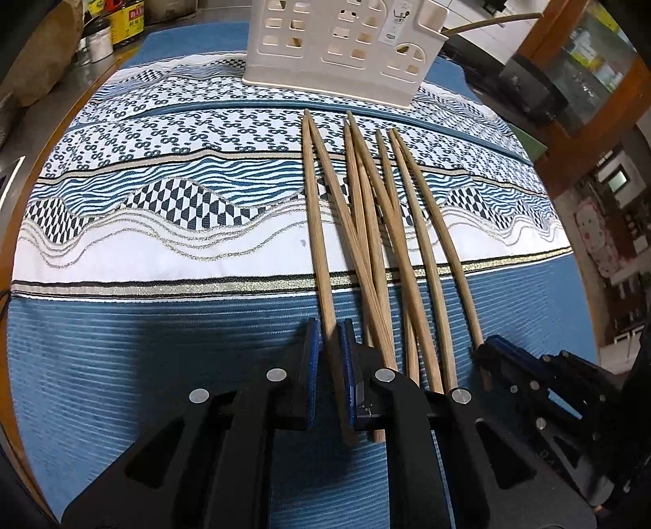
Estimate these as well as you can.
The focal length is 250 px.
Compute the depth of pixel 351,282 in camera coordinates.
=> Maybe 5.7 in.
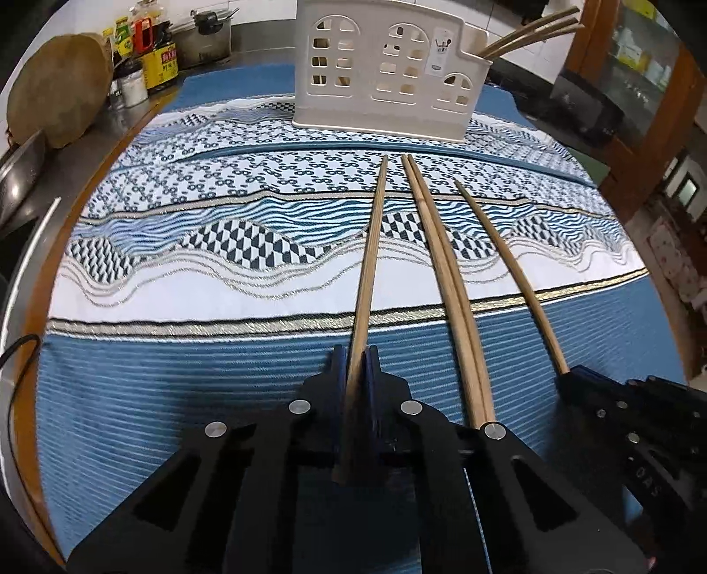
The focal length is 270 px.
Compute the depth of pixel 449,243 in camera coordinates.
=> Maybe 6.8 in.
